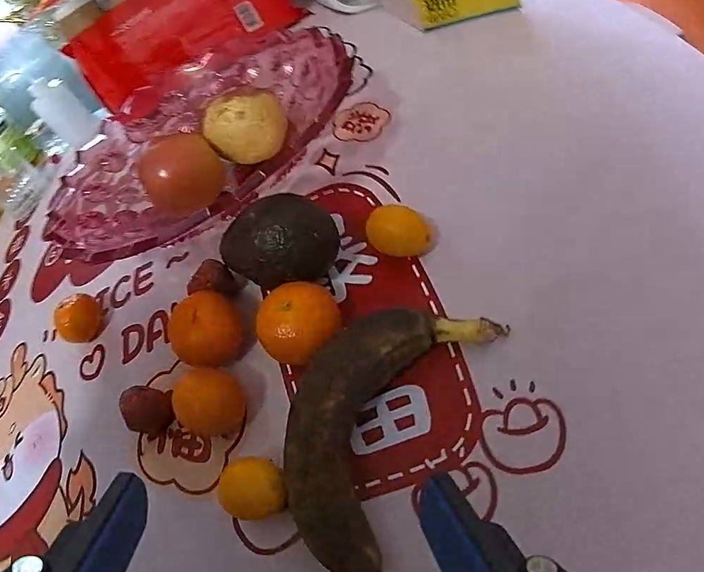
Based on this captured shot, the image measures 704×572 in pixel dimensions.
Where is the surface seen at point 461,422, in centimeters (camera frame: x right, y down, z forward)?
(5.4, 6.3, 19.7)

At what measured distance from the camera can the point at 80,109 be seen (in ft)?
1.71

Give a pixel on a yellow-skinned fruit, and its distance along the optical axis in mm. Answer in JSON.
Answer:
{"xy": [244, 128], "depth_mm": 304}

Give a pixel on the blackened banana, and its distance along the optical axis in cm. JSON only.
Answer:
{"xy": [335, 442], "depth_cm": 18.1}

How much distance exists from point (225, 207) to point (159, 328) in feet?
0.38

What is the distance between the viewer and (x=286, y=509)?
193mm

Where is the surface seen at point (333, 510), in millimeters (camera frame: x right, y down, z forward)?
(-6, 95, 167)

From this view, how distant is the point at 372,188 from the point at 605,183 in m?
0.16

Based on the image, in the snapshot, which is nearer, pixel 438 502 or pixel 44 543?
pixel 438 502

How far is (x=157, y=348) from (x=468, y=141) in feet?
0.88

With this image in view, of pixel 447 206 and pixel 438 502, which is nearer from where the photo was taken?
pixel 438 502

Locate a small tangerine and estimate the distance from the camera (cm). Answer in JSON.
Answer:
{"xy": [252, 488], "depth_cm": 17.8}

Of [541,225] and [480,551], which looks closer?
[480,551]

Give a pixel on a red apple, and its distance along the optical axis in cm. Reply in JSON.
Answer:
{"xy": [183, 169], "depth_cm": 29.1}

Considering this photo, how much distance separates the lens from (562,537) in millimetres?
154

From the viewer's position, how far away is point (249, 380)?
0.24m

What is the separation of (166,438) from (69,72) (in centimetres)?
67.0

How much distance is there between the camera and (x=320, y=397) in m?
0.19

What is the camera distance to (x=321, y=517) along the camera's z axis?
0.17 m

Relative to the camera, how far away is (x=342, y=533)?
0.529ft

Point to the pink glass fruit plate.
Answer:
[317, 66]

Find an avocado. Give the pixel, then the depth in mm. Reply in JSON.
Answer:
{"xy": [282, 240], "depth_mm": 230}

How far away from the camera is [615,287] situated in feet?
0.70
